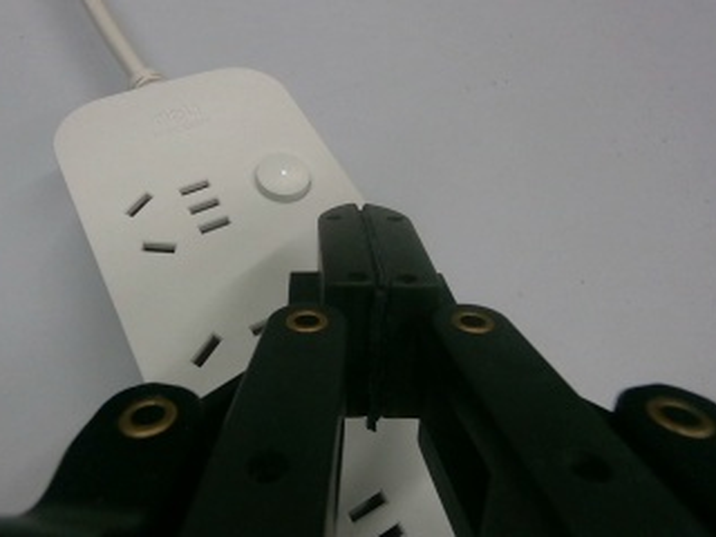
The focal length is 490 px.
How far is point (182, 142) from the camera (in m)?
0.130
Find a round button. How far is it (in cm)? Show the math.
Pixel: (283, 177)
Edge pixels: (256, 176), (309, 176)
Apparent span = 309 − 256 = 53 px
Real span ≈ 1.4 cm
Depth = focal length × real span / apparent span = 490 × 1.4 / 53 = 12.9 cm
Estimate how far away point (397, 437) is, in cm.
9.0
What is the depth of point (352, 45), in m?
0.220
